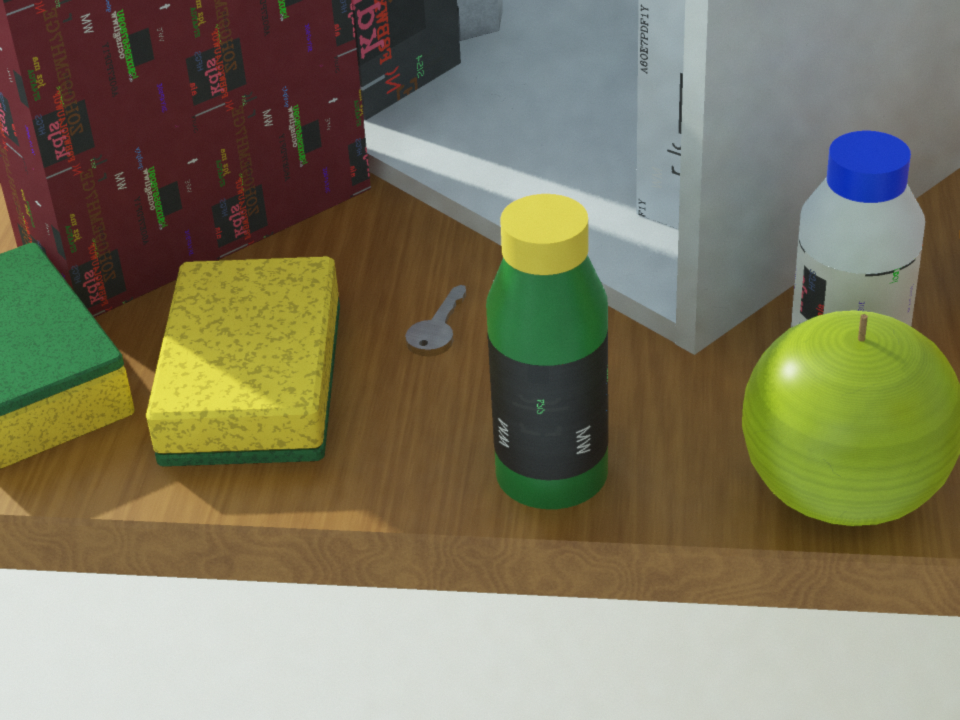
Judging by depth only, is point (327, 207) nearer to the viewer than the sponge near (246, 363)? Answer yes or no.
no
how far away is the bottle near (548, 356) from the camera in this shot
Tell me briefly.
Roughly 60.5 cm.
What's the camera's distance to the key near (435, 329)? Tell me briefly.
Maybe 73.4 cm.
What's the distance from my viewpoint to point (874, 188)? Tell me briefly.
Depth: 64.6 cm.
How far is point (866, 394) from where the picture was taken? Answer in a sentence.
Point (866, 394) sits about 59.2 cm away.
